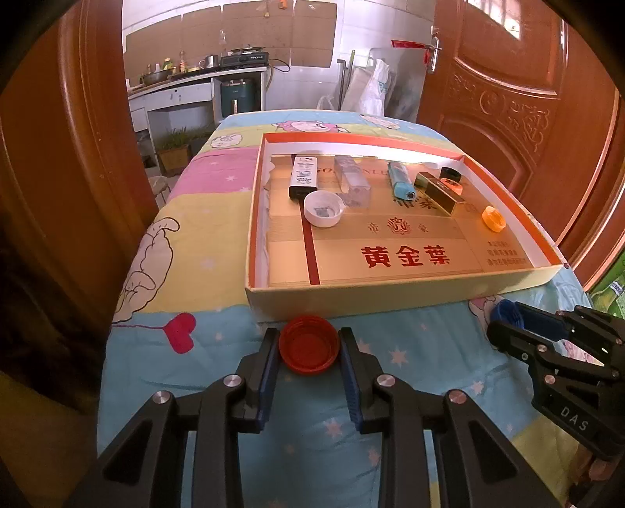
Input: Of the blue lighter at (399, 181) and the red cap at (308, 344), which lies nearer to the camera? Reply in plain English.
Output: The red cap is nearer the lens.
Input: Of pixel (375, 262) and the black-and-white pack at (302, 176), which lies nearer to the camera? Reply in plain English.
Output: Pixel (375, 262) is nearer the lens.
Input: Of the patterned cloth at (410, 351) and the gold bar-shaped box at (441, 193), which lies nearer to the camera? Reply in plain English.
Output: The patterned cloth is nearer the lens.
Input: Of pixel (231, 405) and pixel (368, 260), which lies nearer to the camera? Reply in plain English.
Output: Pixel (231, 405) is nearer the lens.
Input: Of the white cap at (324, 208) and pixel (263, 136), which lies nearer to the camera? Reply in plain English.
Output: The white cap at (324, 208) is nearer the lens.
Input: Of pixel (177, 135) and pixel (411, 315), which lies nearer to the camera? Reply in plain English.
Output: Pixel (411, 315) is nearer the lens.
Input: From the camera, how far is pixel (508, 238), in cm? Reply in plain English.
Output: I'd say 20.2 cm.
